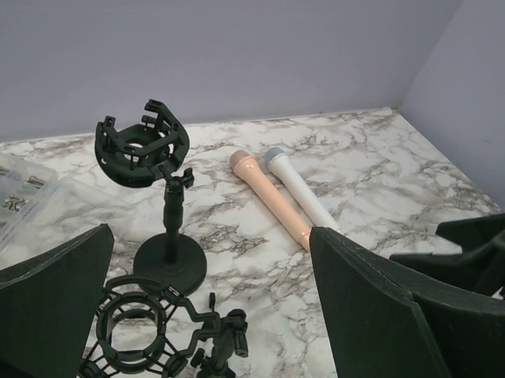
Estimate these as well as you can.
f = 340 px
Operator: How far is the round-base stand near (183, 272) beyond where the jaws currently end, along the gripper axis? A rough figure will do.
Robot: It's 15 cm.
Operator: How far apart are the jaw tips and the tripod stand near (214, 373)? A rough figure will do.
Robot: 27 cm in a straight line.
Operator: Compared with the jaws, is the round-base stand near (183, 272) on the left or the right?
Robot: Left, as far as I can tell.
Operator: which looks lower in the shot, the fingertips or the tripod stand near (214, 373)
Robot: The tripod stand near (214, 373) is lower in the shot.
